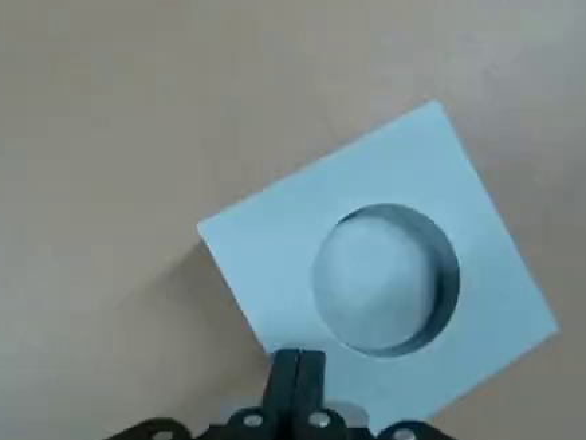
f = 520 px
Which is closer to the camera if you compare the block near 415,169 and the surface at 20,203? I'd say the block near 415,169.
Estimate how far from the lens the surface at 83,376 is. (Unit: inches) 9in or so.
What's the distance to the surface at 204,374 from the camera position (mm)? About 239mm from the camera.
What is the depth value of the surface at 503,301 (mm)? Roughly 171mm.
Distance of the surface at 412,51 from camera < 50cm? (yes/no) Yes.
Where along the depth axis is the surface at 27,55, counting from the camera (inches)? 9in, roughly.
